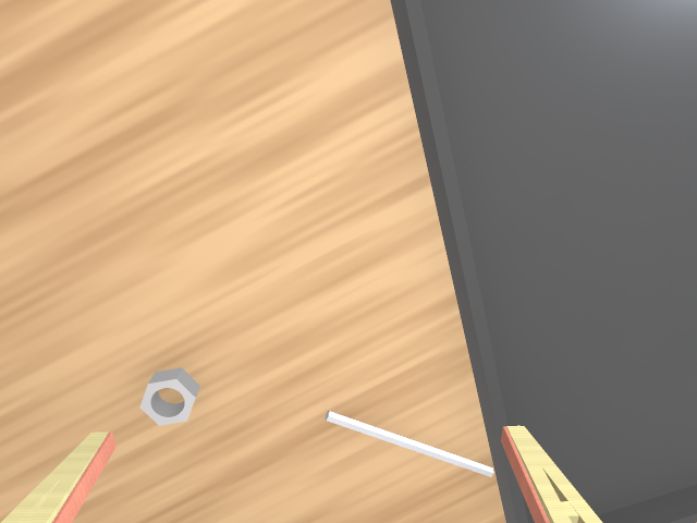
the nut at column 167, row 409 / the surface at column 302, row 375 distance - 3.8 cm.
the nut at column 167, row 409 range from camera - 13.3 cm.
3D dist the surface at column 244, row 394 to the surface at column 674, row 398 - 13.2 cm.
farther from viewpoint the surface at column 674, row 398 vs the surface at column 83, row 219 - The surface at column 674, row 398.
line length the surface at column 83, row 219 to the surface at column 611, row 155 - 13.8 cm.
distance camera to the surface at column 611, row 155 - 12.8 cm.
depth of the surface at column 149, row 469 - 14.0 cm.
